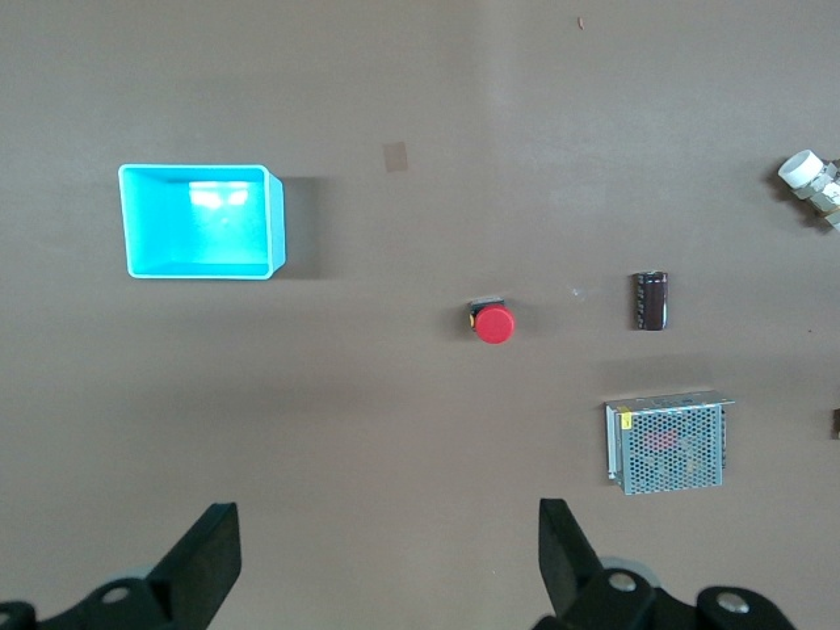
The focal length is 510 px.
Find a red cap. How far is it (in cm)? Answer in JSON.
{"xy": [494, 320], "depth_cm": 49.6}
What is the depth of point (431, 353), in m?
0.579
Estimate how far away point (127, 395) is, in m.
0.594
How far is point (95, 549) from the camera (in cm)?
63.2
